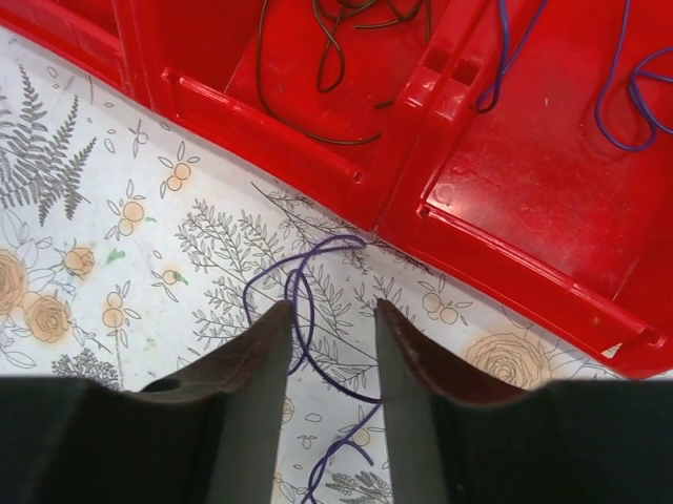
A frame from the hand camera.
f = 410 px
Prompt: Find the depth of the spot at pixel (564, 98). Answer in a sentence.
Response: It's about 192 millimetres away.

Prompt: Is the spot at pixel (333, 177) or the spot at pixel (349, 251) the nearer one? Answer in a sentence.
Response: The spot at pixel (333, 177) is nearer.

Prompt: the depth at the spot at pixel (577, 124)? Tell me briefly.
Response: About 191 millimetres from the camera.

Prompt: I need to know: is the spot at pixel (69, 297) over 100 millimetres from the camera?
Response: yep

Prompt: What is the distance between the camera and the spot at pixel (373, 254)? Tell me briefly.
Response: About 208 millimetres from the camera.

Prompt: In this image, is the spot at pixel (39, 36) over 100 millimetres away from the camera?
Response: yep

Prompt: How distant is the spot at pixel (69, 297) from the spot at pixel (564, 98)? Answer in a sentence.
Response: They're about 282 millimetres apart.

